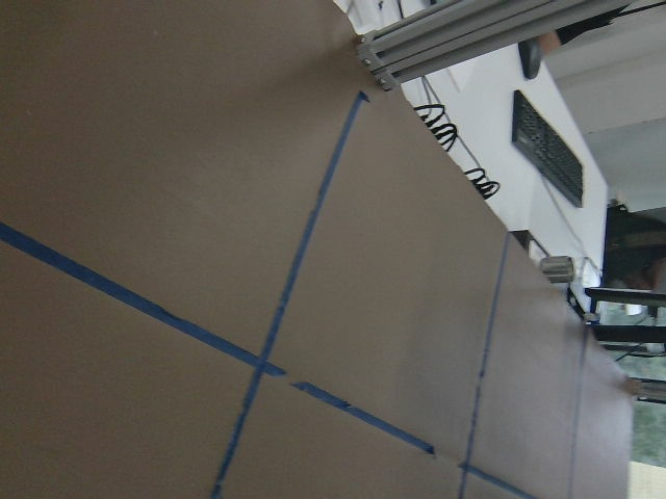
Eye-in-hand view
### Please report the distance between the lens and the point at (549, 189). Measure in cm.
122.2 centimeters

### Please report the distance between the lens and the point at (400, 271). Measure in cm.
61.3 centimeters

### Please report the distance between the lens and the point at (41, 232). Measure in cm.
32.8 centimeters

